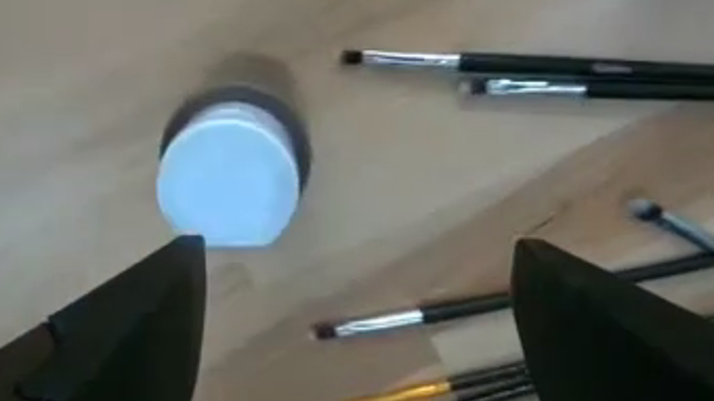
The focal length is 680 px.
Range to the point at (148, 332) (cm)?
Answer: 7.7 cm.
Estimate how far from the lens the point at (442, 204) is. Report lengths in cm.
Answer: 23.5 cm.
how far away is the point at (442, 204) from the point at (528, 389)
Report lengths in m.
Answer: 0.079 m.
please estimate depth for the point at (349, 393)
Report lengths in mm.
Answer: 254 mm.
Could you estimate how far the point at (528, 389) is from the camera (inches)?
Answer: 10.2 in.
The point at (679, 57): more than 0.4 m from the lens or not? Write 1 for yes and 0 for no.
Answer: 0
